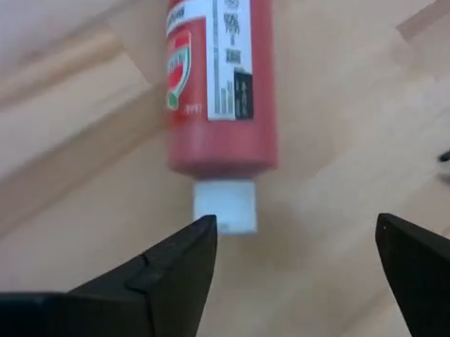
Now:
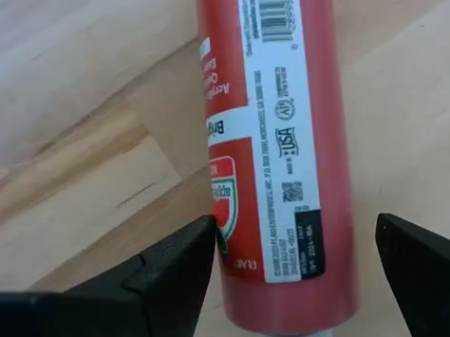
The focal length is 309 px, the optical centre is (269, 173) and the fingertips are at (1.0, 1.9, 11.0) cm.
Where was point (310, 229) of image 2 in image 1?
[244, 85]
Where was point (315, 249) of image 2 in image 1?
[247, 99]
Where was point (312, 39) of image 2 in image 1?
out of view
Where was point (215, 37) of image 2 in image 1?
out of view
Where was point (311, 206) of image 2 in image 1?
[246, 69]
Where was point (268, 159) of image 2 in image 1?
[217, 32]
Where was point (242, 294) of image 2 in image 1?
[187, 136]
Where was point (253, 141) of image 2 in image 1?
[207, 19]
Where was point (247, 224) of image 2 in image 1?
[197, 78]
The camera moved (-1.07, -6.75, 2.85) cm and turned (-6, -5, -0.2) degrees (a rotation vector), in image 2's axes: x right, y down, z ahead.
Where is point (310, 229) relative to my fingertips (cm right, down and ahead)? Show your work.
In image 1: (244, 85)
Lens distortion: small
Without the rotation = (244, 85) rotated by (6, 5, 0.2) degrees = (271, 49)
Disparity in y = 49 - 229 = -180 px
Pixels from centre = 49 - 173 = -124 px
Depth = (focal length × move down - pixels from centre × move ahead) / disparity = (309 × (-6.75) - (-124) × 2.85) / (-180) = (-2085.75 - (-353.4)) / (-180) = -1732.35 / (-180) = 9.6 cm
Right of the camera = (x - centre x) × depth / focal length = (310 - 269) × 9.6 / 309 = 1.3 cm
Down from the camera = (y - centre y) × depth / focal length = (229 - 173) × 9.6 / 309 = 1.7 cm
From the fingertips = (right, down, depth) - fingertips = (1.3, 1.7, 9.6) - (1.0, 1.9, 11.0) = (0.3, -0.2, -1.4) cm
Would closing now pinch that exact spot? yes
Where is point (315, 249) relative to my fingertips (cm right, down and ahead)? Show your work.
In image 1: (247, 99)
Lens distortion: small
Without the rotation = (247, 99) rotated by (6, 5, 0.2) degrees = (274, 64)
Disparity in y = 64 - 249 = -185 px
Pixels from centre = 64 - 173 = -109 px
Depth = (focal length × move down - pixels from centre × move ahead) / disparity = (309 × (-6.75) - (-109) × 2.85) / (-185) = (-2085.75 - (-310.65)) / (-185) = -1775.1 / (-185) = 9.6 cm
Right of the camera = (x - centre x) × depth / focal length = (315 - 269) × 9.6 / 309 = 1.4 cm
Down from the camera = (y - centre y) × depth / focal length = (249 - 173) × 9.6 / 309 = 2.4 cm
From the fingertips = (right, down, depth) - fingertips = (1.4, 2.4, 9.6) - (1.0, 1.9, 11.0) = (0.4, 0.5, -1.4) cm
Would closing now pinch that exact spot? yes
